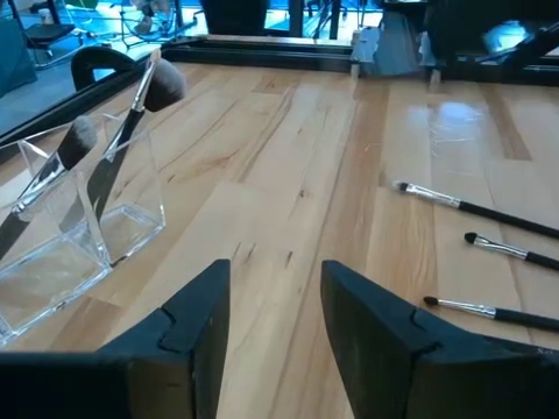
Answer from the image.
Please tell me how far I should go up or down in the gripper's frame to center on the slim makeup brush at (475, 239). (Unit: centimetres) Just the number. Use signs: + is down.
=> 5.0
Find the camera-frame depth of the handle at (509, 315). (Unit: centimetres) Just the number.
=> 20.8
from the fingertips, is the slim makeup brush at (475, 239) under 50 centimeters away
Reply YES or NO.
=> YES
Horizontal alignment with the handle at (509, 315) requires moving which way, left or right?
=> right
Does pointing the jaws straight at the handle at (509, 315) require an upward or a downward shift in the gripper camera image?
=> down
